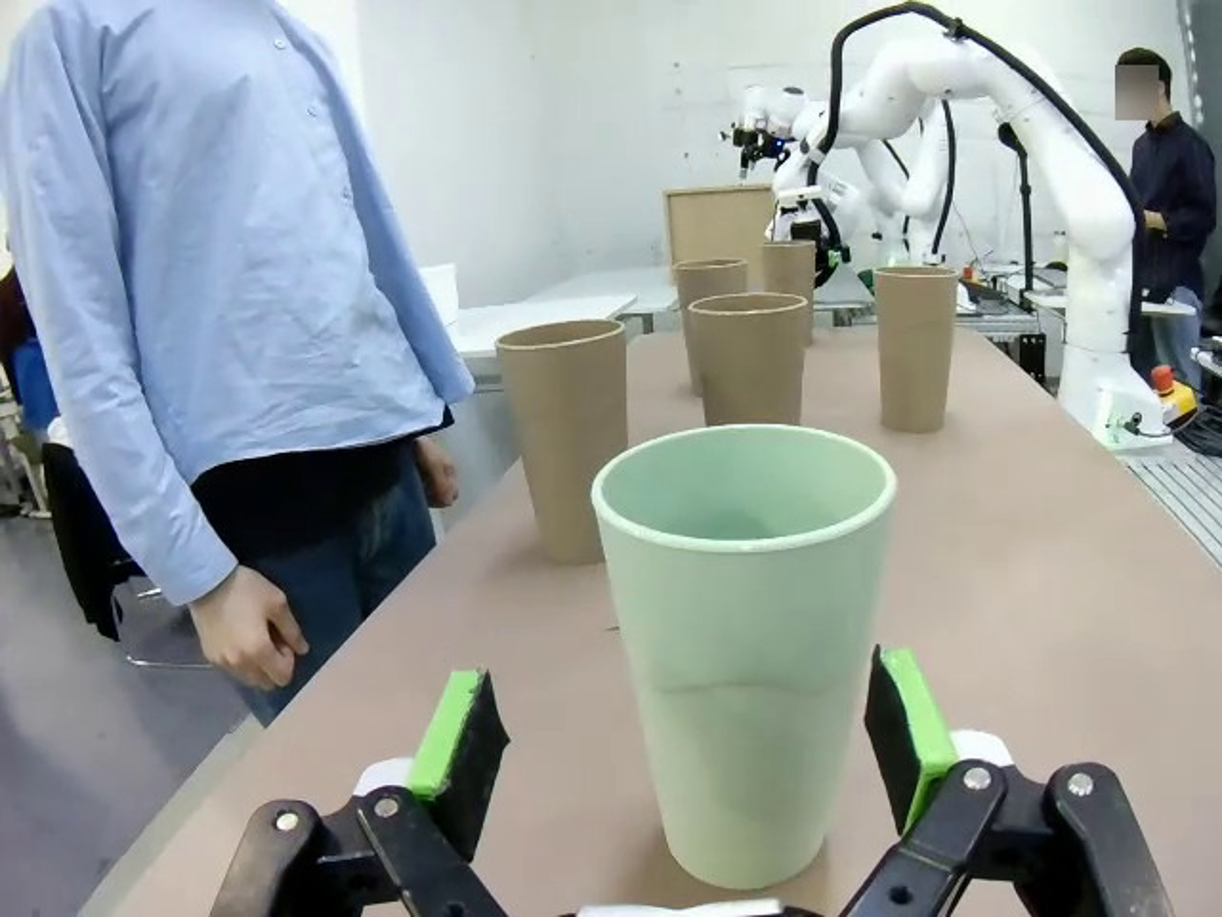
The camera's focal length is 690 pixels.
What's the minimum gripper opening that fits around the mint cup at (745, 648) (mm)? Looks like 71 millimetres.
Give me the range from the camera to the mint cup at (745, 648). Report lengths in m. Roughly 0.170 metres from the viewpoint.
